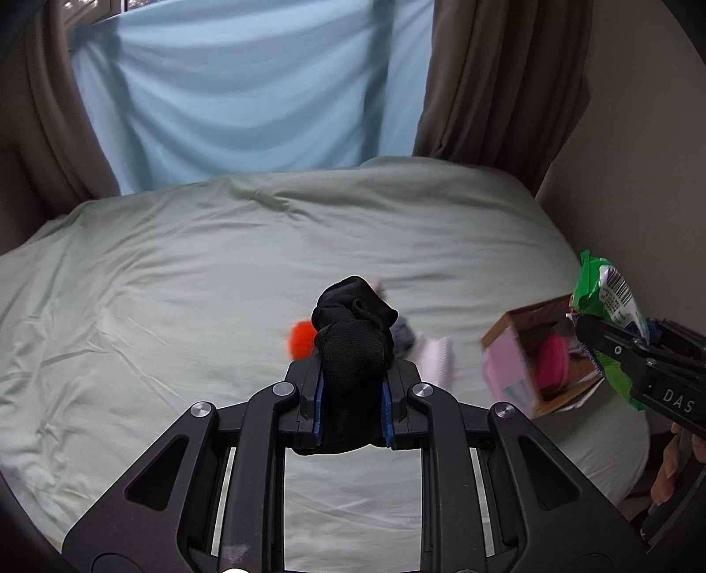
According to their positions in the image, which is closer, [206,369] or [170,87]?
[206,369]

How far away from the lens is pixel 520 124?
28.40 inches

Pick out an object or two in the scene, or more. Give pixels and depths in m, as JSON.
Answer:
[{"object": "blue sheet", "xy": [247, 102], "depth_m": 0.710}, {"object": "grey plush", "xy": [404, 337], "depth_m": 0.375}, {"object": "orange pompom", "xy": [301, 340], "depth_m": 0.370}, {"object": "bundled black sock", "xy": [353, 348], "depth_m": 0.095}, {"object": "white cloth", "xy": [437, 359], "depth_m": 0.391}, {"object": "pale green bed", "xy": [177, 309], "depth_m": 0.433}]

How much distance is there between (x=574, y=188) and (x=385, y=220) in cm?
71.6

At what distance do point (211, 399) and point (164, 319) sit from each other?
0.619 ft

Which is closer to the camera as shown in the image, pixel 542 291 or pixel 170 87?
pixel 542 291

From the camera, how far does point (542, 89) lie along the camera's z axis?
596 millimetres

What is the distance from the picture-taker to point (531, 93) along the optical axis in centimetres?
62.0

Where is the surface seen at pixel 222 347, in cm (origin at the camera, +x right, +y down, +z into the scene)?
(-21.9, 12.5, 40.1)

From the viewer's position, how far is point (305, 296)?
478 millimetres

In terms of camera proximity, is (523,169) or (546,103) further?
(523,169)

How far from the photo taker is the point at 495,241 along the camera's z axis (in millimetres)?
595

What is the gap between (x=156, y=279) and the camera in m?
0.467

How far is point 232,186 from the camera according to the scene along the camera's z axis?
2.105ft

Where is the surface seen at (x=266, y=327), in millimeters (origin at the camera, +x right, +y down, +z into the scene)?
(-148, 92, 435)

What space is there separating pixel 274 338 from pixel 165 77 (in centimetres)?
89.3

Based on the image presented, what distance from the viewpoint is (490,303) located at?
1.608ft

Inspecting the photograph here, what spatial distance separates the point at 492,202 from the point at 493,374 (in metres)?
0.484
